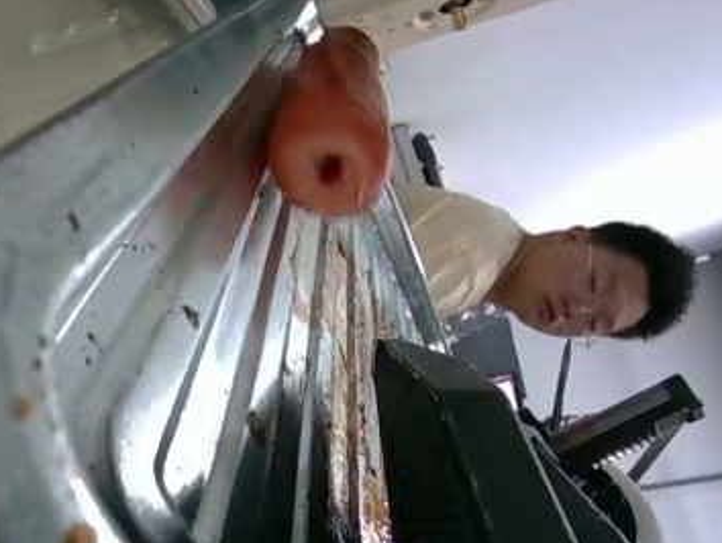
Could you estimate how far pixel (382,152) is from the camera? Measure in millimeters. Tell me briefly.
From the viewpoint of this photo, pixel (382,152) is 125 millimeters away.

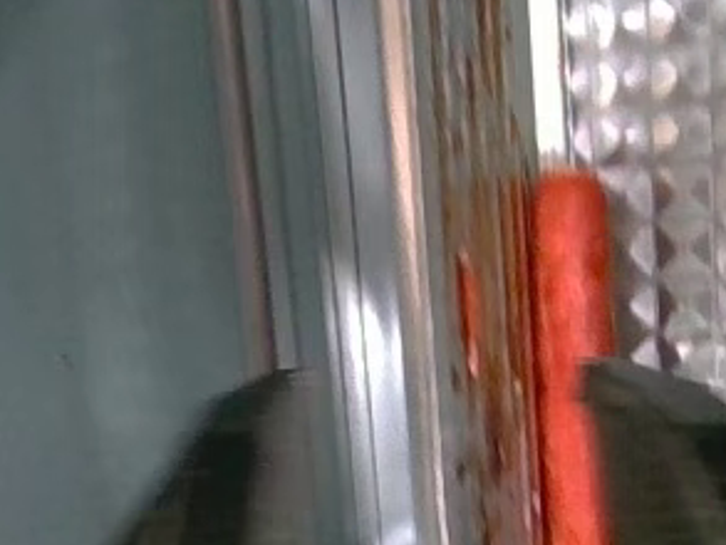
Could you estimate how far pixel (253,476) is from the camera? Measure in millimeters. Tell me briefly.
From the viewpoint of this photo, pixel (253,476) is 77 millimeters away.

